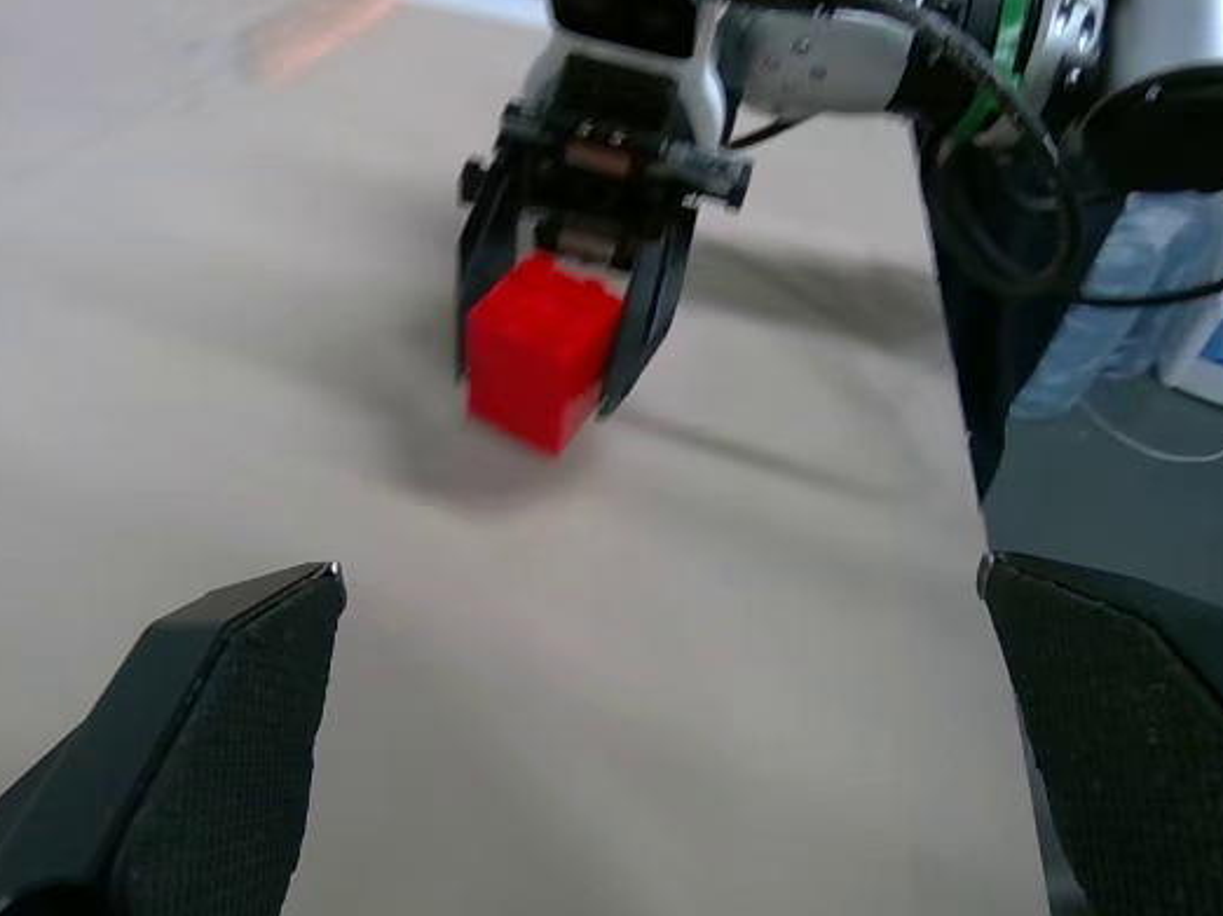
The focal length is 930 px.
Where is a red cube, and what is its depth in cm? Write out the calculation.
Position in the image: (544, 326)
Edges: (497, 428), (578, 277)
Size in the image = sqrt((578 - 497)**2 + (428 - 277)**2) = 171 px
Actual size ~ 5.1 cm
Depth = focal length * actual size / size in the image = 930 * 5.1 / 171 = 27.7 cm
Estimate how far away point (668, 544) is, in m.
0.27
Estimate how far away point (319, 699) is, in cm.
9.6
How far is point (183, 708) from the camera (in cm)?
6.7
